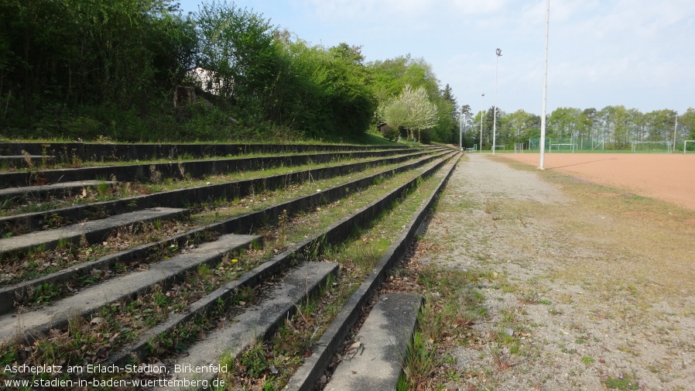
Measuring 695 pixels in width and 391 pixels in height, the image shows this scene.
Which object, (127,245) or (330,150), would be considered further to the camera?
(330,150)

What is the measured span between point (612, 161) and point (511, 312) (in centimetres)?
3342

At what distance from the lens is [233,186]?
20.2 feet

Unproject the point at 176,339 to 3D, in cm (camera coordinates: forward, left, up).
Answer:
(247, 109, -92)

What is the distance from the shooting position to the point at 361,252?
4867mm

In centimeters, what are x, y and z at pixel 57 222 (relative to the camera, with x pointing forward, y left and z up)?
(362, 270, -25)

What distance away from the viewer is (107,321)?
2414 mm

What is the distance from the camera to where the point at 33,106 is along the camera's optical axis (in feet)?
25.1

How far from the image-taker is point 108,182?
5043 millimetres

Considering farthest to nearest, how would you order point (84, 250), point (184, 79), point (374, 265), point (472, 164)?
point (472, 164) → point (184, 79) → point (374, 265) → point (84, 250)

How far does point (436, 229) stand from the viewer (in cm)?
727

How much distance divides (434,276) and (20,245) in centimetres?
399

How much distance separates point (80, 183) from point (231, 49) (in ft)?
35.3

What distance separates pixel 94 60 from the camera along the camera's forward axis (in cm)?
876

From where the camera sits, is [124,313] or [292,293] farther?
[292,293]

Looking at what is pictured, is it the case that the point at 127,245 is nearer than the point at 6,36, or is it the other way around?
the point at 127,245

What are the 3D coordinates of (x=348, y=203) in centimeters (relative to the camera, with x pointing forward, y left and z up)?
(768, -2, -15)

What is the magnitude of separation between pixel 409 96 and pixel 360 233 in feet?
147

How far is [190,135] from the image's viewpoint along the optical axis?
9.81 metres

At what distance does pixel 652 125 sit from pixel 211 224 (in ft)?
322

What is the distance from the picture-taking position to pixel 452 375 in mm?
2762

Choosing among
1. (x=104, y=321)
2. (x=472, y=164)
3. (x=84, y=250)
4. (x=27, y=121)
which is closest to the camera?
(x=104, y=321)

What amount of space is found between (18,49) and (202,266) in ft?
25.6
